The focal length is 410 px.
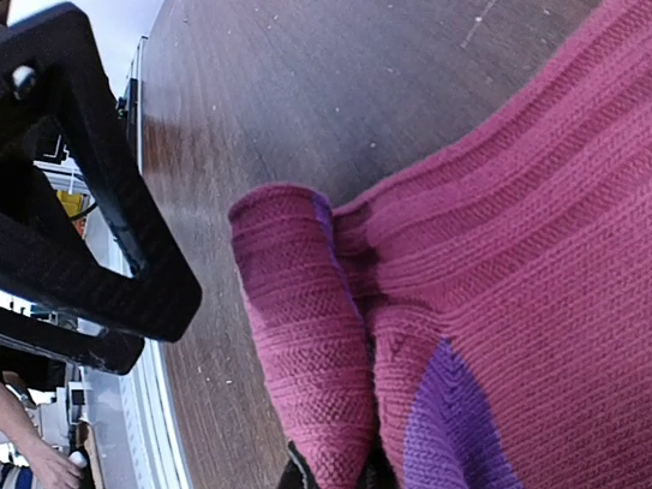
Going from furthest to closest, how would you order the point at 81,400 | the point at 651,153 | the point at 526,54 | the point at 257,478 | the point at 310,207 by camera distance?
the point at 81,400
the point at 257,478
the point at 310,207
the point at 526,54
the point at 651,153

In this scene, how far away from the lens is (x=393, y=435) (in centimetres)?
7.0

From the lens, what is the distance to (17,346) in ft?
0.32

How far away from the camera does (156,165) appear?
0.966ft

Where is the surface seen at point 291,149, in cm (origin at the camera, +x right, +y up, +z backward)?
(-1.2, 3.3, -14.0)

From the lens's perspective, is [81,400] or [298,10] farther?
[81,400]

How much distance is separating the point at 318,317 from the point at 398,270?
0.064 feet

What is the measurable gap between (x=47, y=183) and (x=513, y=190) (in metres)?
0.15

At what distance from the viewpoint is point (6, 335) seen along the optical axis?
0.09m

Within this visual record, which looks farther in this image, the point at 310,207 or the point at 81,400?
the point at 81,400

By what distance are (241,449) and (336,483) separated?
0.10 m

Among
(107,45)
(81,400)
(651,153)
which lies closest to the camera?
(651,153)

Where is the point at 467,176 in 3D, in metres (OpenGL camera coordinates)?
(0.028, 0.014, -0.078)

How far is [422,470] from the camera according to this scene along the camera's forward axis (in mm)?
64

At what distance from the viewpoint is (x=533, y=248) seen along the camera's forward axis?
66 millimetres

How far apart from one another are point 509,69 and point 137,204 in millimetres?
86

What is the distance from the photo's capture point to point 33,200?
0.12 m

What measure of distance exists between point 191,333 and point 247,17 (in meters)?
0.17

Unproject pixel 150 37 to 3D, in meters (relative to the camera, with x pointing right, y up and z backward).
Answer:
(-0.226, 0.264, -0.444)

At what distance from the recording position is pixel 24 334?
0.10 metres

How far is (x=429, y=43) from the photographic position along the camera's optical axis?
9.4 cm

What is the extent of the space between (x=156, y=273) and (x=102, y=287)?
0.01m

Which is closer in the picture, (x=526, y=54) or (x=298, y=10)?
(x=526, y=54)
